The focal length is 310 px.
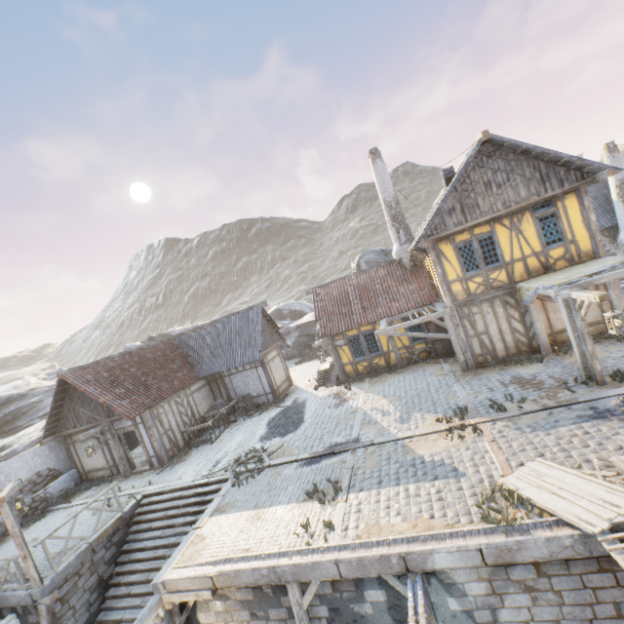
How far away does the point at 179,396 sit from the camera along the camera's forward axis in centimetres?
1741

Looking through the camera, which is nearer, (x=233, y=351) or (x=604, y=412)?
(x=604, y=412)

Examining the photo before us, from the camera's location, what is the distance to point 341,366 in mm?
18156

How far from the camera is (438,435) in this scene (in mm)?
9758

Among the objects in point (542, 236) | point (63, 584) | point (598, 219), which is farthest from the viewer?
point (598, 219)

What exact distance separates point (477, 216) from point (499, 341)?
528 cm

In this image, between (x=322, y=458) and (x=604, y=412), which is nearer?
(x=604, y=412)

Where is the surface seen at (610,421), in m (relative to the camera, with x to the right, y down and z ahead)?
(7.42, 2.72, 7.74)

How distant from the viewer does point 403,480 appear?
8312 millimetres

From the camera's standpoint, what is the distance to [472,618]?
603 cm

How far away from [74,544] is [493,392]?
15820 mm

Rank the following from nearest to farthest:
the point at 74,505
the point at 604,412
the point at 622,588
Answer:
the point at 622,588, the point at 604,412, the point at 74,505

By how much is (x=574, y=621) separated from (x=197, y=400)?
17.4 meters

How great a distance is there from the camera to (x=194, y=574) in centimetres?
758

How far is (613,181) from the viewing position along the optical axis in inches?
776

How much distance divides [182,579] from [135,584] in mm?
4978

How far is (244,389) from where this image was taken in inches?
773

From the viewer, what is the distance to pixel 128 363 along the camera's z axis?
17.6m

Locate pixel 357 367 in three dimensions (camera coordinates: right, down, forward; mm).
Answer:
(2613, 3175, 17984)

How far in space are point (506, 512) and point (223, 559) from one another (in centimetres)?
655

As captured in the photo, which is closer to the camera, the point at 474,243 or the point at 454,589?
the point at 454,589

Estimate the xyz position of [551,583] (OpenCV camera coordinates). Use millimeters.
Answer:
(4348, 4933, 5668)

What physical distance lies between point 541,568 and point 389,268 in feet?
48.3
